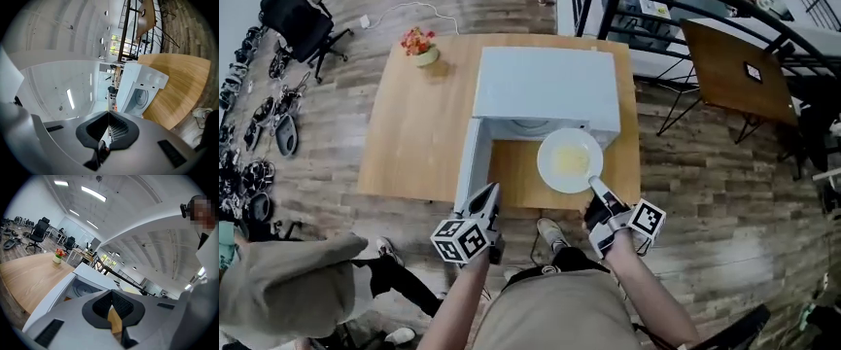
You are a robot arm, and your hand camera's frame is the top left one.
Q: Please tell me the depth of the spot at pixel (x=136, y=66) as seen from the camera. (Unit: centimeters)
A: Approximately 25.2cm
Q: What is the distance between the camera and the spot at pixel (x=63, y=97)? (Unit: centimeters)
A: Approximately 239.4cm
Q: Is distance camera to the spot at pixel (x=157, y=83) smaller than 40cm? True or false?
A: True
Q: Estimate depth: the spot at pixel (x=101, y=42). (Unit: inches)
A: Approximately 127.9in
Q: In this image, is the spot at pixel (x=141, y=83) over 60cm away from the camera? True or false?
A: False
